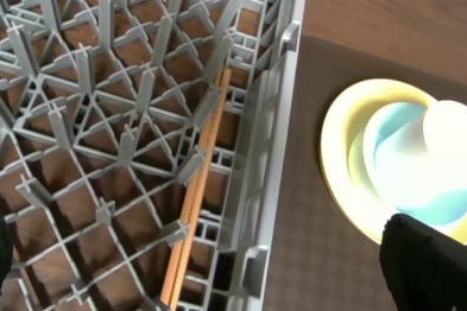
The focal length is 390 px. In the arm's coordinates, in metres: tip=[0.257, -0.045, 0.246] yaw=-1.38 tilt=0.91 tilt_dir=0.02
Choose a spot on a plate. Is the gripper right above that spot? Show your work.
Plate: pixel (335, 143)
Spot straight below the gripper: (124, 263)
Offset right in the picture ≈ 0.201 m
Offset up in the picture ≈ 0.116 m
Picture right, in the arm's axes = (cos(yaw), sin(yaw)) = (cos(-1.38), sin(-1.38)) = (0.190, -0.982)
Picture up, in the arm's axes = (-sin(yaw), cos(yaw)) = (0.982, 0.190)
Move = offset right · picture right + offset up · picture up = 0.201 · (0.190, -0.982) + 0.116 · (0.982, 0.190) = (0.152, -0.175) m
Target = tip + move = (0.257, -0.045) + (0.152, -0.175) = (0.409, -0.220) m
Distance to move = √(0.152² + (-0.175)²) = 0.232 m
Lined up (within 0.02 m)? 0.232 ≥ 0.02, so no
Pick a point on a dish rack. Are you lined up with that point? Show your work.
Dish rack: pixel (285, 40)
Spot straight below the gripper: (124, 263)
Offset right in the picture ≈ 0.120 m
Offset up in the picture ≈ 0.180 m
Picture right, in the arm's axes = (cos(yaw), sin(yaw)) = (cos(-1.38), sin(-1.38)) = (0.190, -0.982)
Picture up, in the arm's axes = (-sin(yaw), cos(yaw)) = (0.982, 0.190)
Move = offset right · picture right + offset up · picture up = 0.120 · (0.190, -0.982) + 0.180 · (0.982, 0.190) = (0.200, -0.084) m
Target = tip + move = (0.257, -0.045) + (0.200, -0.084) = (0.457, -0.129) m
Distance to move = √(0.200² + (-0.084)²) = 0.217 m
Lined up (within 0.02 m)? 0.217 ≥ 0.02, so no
